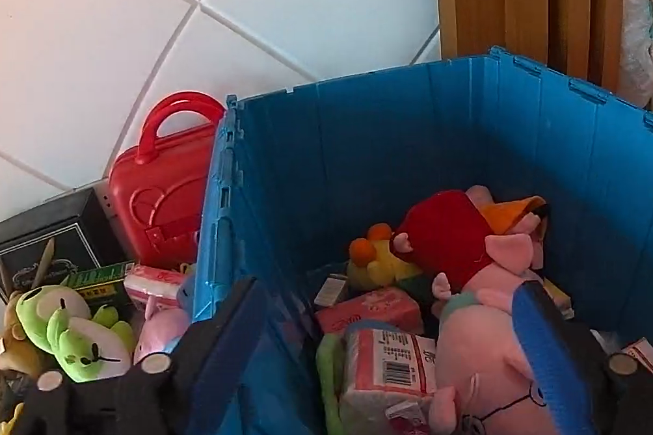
In this photo, the way the green frog plush near (67, 323) must go, left or right, to reach the open blue crate near (582, 153) is right.
The red plush near (445, 238), compared to the open blue crate near (582, 153), appears on the left side in the image.
To reach the green frog plush near (67, 323), the pink pig plush near (491, 382) would have to move horizontally in the image, toward the left.
direction to move the red toy suitcase near (159, 186) to reach the open blue crate near (582, 153), left or right: right
